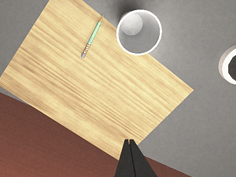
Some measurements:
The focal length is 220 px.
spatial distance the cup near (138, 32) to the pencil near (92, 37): 9.8cm
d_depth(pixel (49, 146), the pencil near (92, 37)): 40.4cm
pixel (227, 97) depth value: 54.6cm
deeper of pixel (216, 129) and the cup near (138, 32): Pixel (216, 129)
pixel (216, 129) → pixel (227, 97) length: 9.3cm
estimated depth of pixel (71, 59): 48.7cm
